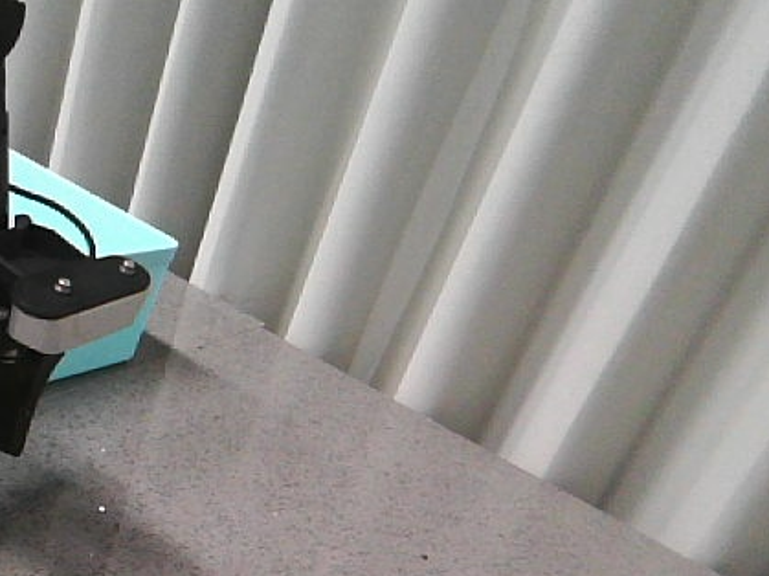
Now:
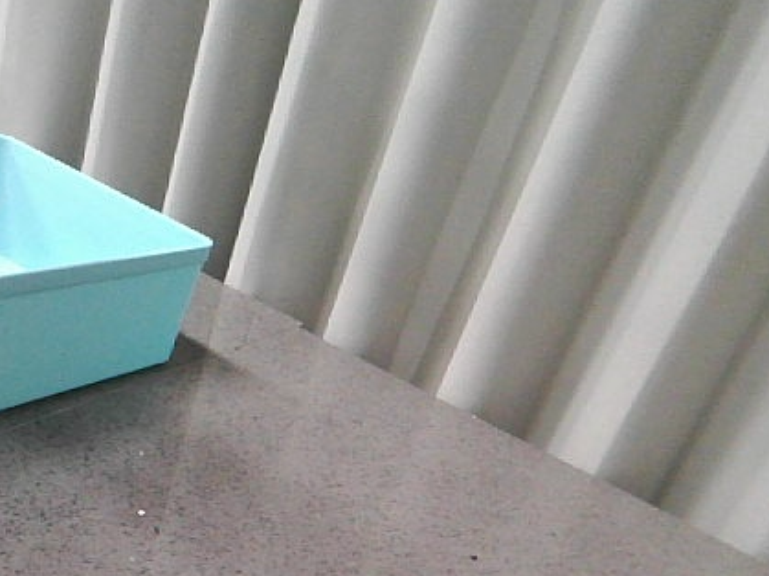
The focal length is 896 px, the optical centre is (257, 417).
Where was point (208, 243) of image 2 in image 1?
[174, 243]
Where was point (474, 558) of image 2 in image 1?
[425, 558]
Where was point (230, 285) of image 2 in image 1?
[195, 284]
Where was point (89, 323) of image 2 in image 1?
hidden
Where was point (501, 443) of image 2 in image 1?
[455, 445]
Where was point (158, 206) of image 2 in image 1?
[125, 206]
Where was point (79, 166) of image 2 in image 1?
[48, 165]
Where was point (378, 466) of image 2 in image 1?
[335, 467]
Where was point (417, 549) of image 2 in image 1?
[370, 548]
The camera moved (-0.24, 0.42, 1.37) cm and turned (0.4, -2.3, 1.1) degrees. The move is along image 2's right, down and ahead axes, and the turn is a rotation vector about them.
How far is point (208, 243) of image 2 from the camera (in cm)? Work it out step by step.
Match in image 1: (174, 243)
Lens distortion: small
Corrected for the turn = (174, 243) rotated by (-0.4, 2.3, -1.1) degrees = (207, 251)
Shift in y = 251 − 243 = 8 px, too small to triangulate
Depth ≈ 65.0 cm
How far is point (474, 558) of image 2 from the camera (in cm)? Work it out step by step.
Match in image 1: (425, 558)
Lens distortion: small
Corrected for the turn = (425, 558) rotated by (-0.4, 2.3, -1.1) degrees = (466, 562)
Shift in x = 466 − 474 = -8 px, too small to triangulate
Depth ≈ 57.3 cm
